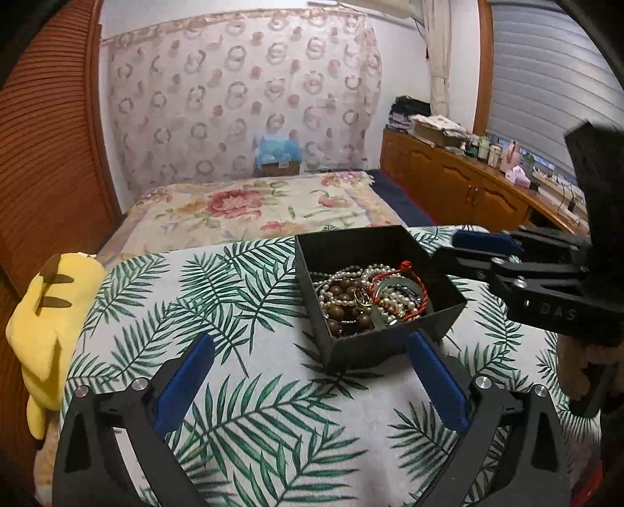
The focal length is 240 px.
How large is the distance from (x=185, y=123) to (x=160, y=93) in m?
0.363

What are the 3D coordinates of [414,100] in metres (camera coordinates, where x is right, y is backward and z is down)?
(0.903, -1.593, -1.447)

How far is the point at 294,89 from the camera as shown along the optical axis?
1556 millimetres

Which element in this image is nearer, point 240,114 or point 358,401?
point 358,401

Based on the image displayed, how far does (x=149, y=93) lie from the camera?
3.872ft

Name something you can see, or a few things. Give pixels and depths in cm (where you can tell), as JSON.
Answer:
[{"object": "yellow plush", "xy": [47, 312]}, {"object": "black box", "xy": [390, 347], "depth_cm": 18.1}, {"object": "leaf-print cloth", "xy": [241, 389], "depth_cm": 17.2}]

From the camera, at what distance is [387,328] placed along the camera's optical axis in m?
0.158

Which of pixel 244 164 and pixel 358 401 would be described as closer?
pixel 358 401

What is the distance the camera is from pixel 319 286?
247 mm

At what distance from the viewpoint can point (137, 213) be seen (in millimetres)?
909

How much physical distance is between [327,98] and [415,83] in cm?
91.8

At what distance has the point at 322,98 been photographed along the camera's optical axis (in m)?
1.643

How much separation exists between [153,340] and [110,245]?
83.0 cm

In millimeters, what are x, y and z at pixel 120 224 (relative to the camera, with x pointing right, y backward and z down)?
(-934, -881, -202)

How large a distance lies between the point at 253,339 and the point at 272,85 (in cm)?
199.3

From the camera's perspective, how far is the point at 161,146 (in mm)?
1508

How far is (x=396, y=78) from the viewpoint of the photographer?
1.599m

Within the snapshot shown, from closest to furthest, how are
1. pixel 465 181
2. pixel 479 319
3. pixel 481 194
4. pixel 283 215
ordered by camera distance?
pixel 479 319 → pixel 283 215 → pixel 481 194 → pixel 465 181
